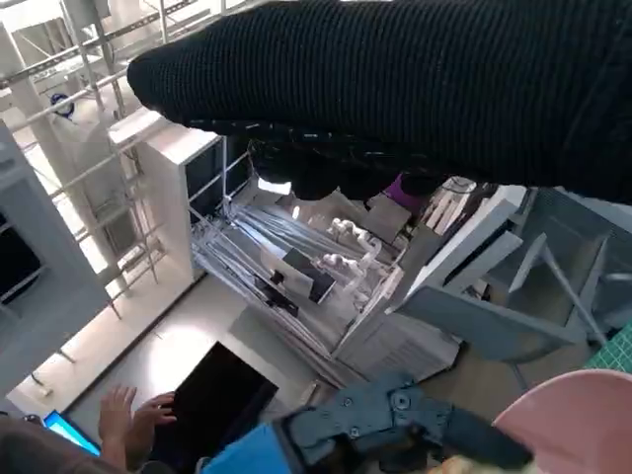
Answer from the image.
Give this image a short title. Tilted gripper view of a robotics workspace
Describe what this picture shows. A tilted view of an indoor workspace shows a ribbed black gripper part across the top, a person's hands near a dark screen, and a metal-framed structure with white robot arms in the background.
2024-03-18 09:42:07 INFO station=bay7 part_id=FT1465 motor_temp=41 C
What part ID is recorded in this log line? The part ID recorded is FT1465.
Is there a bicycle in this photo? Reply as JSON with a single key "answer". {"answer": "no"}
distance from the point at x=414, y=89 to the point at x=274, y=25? 0.029 meters
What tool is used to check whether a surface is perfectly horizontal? A spirit level
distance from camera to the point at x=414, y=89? 0.067 meters
